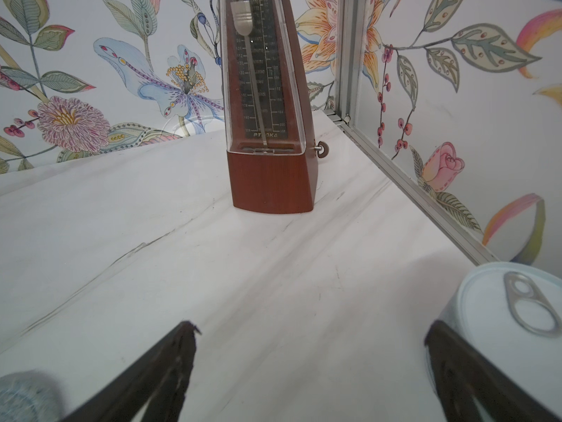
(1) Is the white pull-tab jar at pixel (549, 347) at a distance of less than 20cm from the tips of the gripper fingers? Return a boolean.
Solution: true
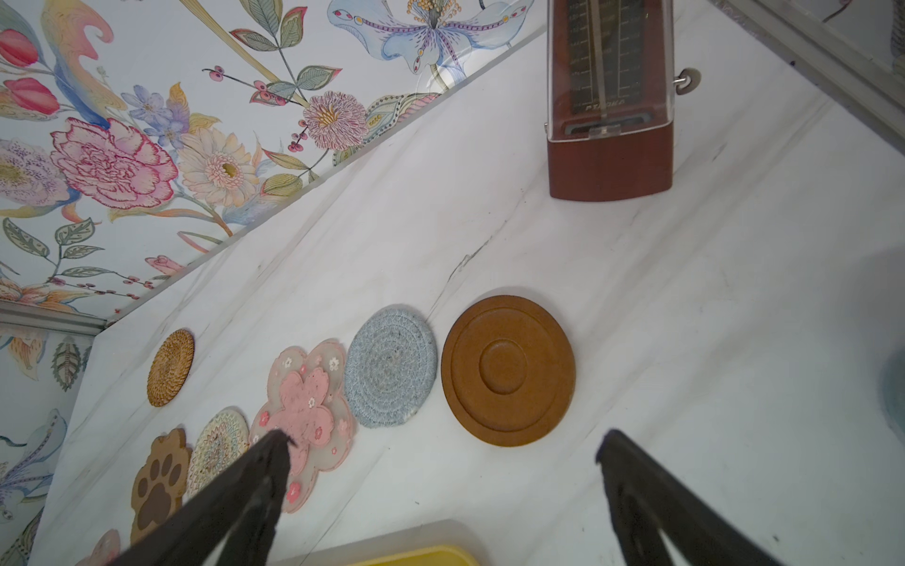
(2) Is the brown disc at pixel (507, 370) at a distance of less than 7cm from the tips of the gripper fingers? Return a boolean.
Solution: false
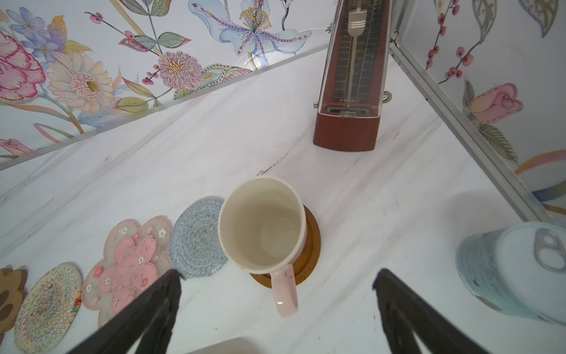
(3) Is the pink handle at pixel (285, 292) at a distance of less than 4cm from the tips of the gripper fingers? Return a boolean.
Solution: false
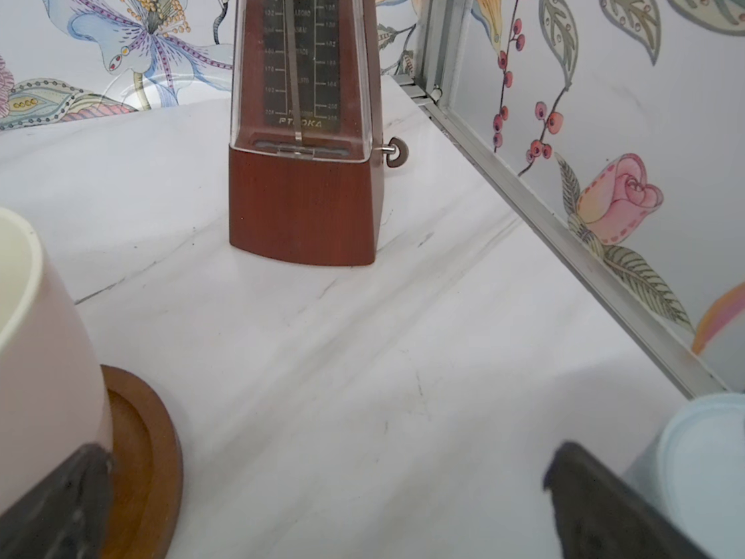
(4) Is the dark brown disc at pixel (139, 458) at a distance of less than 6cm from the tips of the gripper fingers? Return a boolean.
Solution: false
